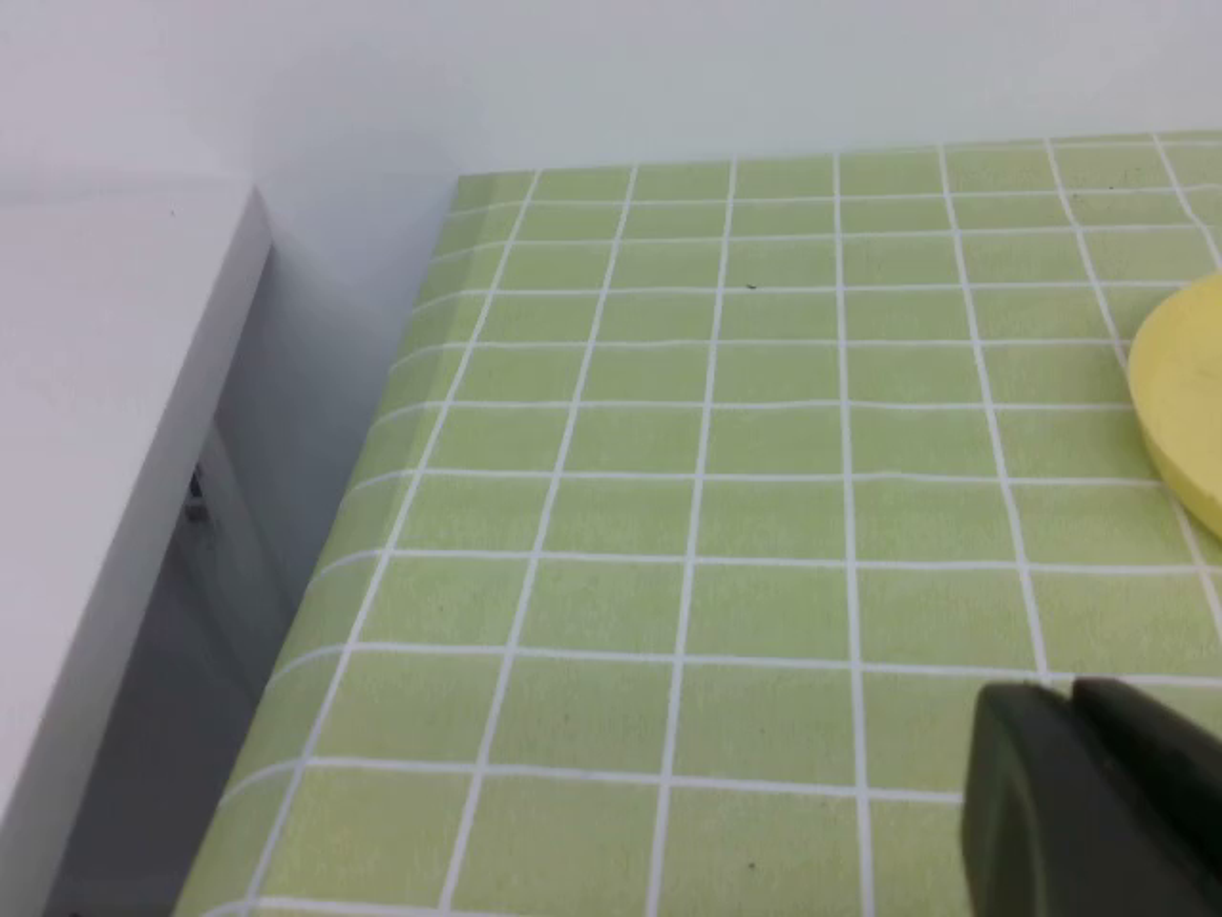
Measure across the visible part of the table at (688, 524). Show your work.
Real span ≈ 28.4 cm
Edges: (333, 524), (1192, 524)
Span in pixels = 1192 - 333 = 859 px
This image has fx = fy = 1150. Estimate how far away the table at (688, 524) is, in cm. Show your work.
Depth = focal length × real span / span in pixels = 1150 × 28.4 / 859 = 38.0 cm
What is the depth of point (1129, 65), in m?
0.537
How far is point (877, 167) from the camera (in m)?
0.565
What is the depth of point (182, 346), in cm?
51.0
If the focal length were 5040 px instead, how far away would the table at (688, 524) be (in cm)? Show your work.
Depth = focal length × real span / span in pixels = 5040 × 28.4 / 859 = 166.6 cm
